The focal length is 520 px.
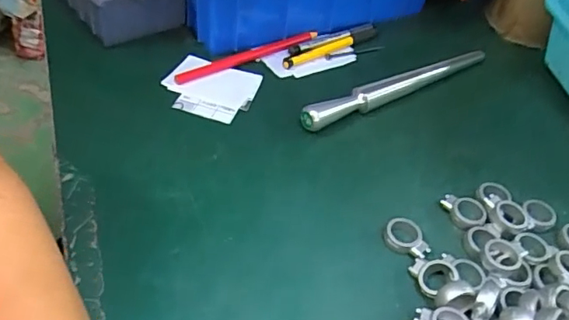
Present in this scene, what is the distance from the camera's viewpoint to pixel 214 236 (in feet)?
1.194

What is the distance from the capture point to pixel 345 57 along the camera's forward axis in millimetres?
530

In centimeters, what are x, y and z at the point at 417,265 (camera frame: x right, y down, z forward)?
(9.2, 7.2, 35.5)

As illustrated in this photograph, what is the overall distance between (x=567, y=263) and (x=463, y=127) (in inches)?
6.17

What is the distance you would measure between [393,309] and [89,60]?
362 millimetres

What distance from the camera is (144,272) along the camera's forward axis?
33.6 centimetres

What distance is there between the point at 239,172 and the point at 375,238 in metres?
0.117

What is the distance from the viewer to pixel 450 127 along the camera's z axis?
473 millimetres

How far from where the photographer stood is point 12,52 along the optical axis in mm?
1845

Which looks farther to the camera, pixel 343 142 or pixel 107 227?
pixel 343 142

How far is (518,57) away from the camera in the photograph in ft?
1.859

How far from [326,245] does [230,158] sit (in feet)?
0.357

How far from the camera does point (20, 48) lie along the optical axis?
6.007 ft

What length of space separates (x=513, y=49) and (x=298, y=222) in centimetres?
36.0

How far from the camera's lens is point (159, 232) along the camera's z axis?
361 mm

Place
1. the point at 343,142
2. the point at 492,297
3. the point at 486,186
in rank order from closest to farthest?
the point at 492,297 < the point at 486,186 < the point at 343,142

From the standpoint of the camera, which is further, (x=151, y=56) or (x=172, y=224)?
(x=151, y=56)

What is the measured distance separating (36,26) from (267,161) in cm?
166.8

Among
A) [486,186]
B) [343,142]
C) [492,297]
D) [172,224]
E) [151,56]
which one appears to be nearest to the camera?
[492,297]

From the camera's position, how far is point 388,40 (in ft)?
1.860

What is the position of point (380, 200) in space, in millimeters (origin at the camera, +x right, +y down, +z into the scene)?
(75, 32, 401)

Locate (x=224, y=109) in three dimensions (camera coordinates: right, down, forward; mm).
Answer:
(-53, -44, 454)
